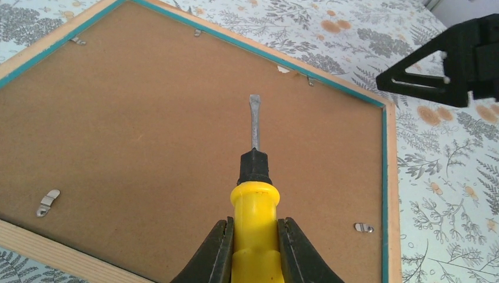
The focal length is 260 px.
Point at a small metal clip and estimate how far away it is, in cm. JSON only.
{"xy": [54, 193], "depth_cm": 21.5}
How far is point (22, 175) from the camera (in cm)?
21.7
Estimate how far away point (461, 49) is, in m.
0.202
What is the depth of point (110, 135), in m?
0.258
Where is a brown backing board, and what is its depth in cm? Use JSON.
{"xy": [125, 114], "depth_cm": 27.4}
